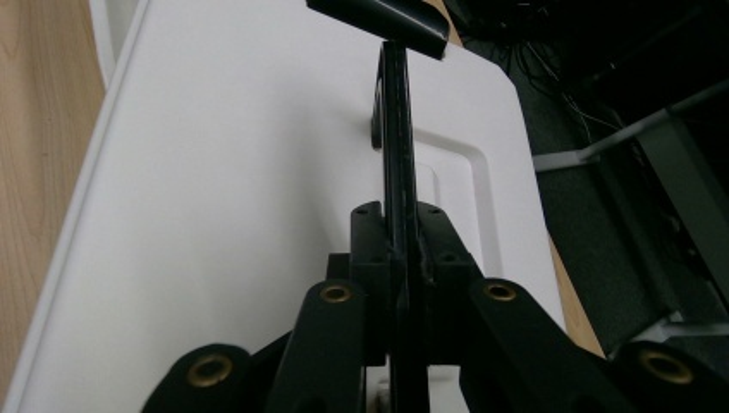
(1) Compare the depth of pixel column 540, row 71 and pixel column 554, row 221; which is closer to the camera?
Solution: Pixel column 554, row 221
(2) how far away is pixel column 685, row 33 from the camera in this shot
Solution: 144.3 cm
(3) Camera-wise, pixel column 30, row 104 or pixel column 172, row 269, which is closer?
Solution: Pixel column 172, row 269
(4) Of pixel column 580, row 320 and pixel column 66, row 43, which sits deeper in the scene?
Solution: Pixel column 580, row 320
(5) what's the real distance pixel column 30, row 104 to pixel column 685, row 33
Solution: 198.7 cm
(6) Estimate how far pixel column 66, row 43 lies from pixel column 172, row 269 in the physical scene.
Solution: 26.8 cm
